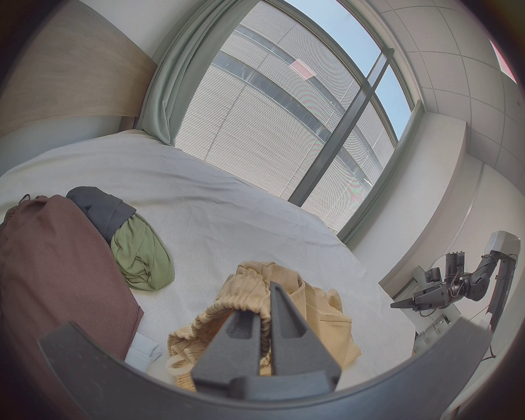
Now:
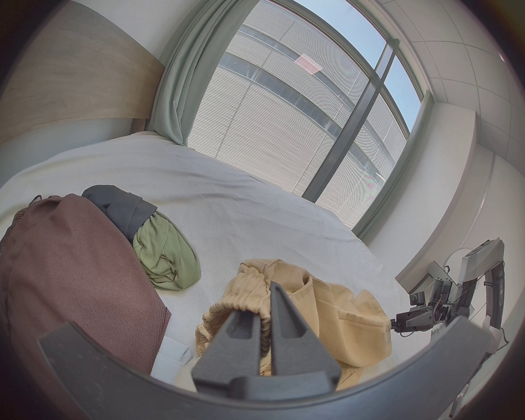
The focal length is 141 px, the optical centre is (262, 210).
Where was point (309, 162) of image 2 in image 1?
[296, 167]
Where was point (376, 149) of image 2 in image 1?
[363, 156]
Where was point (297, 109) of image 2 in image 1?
[286, 114]
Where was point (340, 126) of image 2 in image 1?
[330, 132]
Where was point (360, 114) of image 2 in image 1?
[349, 120]
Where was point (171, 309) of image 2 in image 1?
[144, 308]
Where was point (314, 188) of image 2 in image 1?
[301, 192]
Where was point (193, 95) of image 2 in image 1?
[183, 95]
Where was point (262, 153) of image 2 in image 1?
[249, 156]
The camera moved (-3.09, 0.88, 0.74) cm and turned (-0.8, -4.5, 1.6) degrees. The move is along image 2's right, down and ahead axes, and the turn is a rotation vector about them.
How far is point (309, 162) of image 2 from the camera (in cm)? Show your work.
Match in image 1: (296, 167)
Lens distortion: small
With the camera's turn undone = (296, 167) rotated by (0.8, 4.5, -1.6) degrees = (307, 163)
Disparity in x = 307 - 309 = -2 px, too small to triangulate
Depth by eye: about 136.3 cm
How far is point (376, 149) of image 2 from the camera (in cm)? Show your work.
Match in image 1: (363, 156)
Lens distortion: too large to triangulate
Depth by eye: about 133.1 cm
